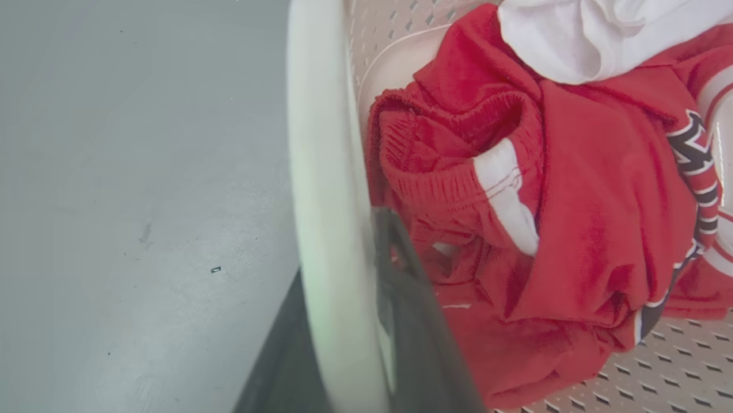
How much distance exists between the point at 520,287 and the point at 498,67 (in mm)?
135

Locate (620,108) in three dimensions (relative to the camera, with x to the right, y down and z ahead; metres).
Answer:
(0.151, -0.059, 0.224)

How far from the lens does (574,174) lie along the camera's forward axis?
20.1cm

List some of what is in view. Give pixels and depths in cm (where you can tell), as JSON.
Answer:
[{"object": "red jersey", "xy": [579, 223], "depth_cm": 19.8}, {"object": "white cloth", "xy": [619, 9]}]

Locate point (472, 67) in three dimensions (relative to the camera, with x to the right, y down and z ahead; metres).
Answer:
(0.070, -0.092, 0.252)

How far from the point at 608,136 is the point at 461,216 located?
9.4 cm

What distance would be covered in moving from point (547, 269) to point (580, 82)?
0.393ft

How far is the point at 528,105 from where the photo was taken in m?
0.22

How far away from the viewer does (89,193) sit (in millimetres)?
336

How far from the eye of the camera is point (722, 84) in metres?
0.24

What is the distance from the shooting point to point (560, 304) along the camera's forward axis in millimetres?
209

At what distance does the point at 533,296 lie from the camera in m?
0.21

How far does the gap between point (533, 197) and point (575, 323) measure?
8.3cm

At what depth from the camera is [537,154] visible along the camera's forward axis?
0.683 feet

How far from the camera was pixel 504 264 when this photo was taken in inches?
8.76
